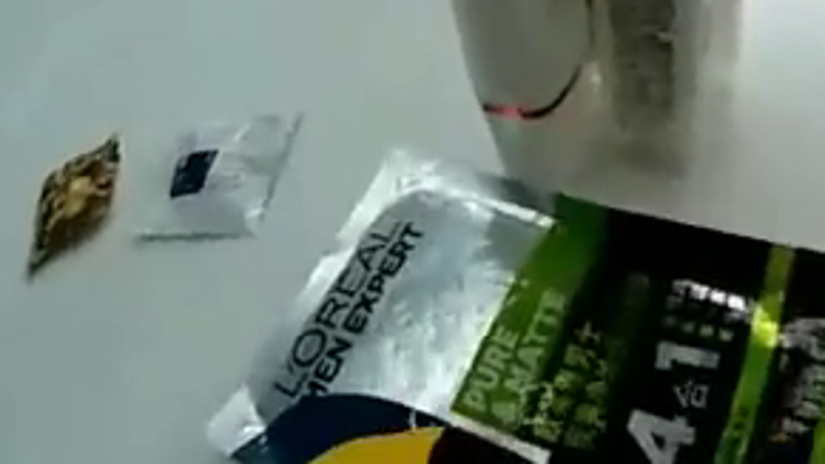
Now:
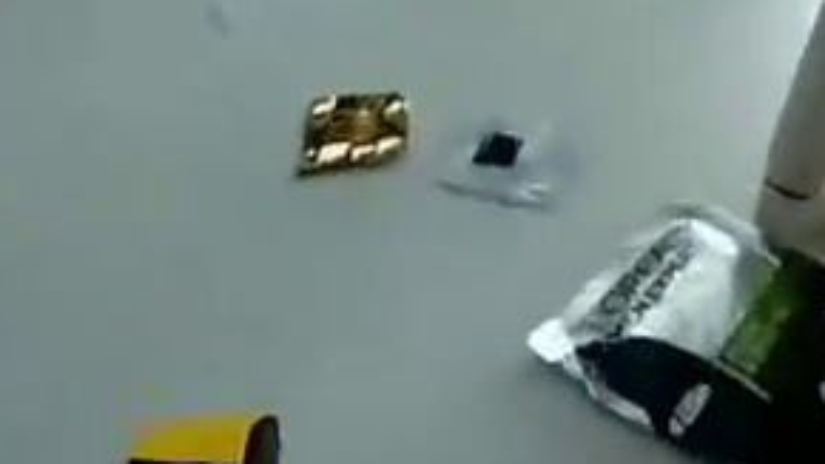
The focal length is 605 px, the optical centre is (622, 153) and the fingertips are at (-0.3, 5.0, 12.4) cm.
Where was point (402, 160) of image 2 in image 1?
[109, 220]
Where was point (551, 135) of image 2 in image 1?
[252, 133]
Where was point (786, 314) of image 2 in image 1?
[560, 305]
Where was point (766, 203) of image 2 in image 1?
[501, 135]
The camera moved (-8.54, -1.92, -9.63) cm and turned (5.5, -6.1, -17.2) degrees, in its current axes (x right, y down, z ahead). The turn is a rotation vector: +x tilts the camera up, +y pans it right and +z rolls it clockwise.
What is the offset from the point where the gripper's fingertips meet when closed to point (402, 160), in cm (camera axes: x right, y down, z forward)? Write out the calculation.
In image 1: (109, 220)
Lens distortion: too large to triangulate
Estimated depth ≈ 30.7 cm
Right of the camera ≈ -11.7 cm
Down from the camera ≈ 0.4 cm
Offset = (right, down, depth) - fingertips = (-11.7, 0.4, 30.7) - (-0.3, 5.0, 12.4) = (-11.4, -4.6, 18.3) cm
Would the fingertips close on that exact spot? no
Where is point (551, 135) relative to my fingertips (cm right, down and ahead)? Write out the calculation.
In image 1: (252, 133)
Lens distortion: too large to triangulate
Estimated depth ≈ 33.3 cm
Right of the camera = (x - centre x) × depth / focal length = (551 - 622) × 33.3 / 605 = -3.9 cm
Down from the camera = (y - centre y) × depth / focal length = (135 - 153) × 33.3 / 605 = -1.0 cm
Offset = (right, down, depth) - fingertips = (-3.9, -1.0, 33.3) - (-0.3, 5.0, 12.4) = (-3.6, -6.0, 20.9) cm
Would the fingertips close on that exact spot? no
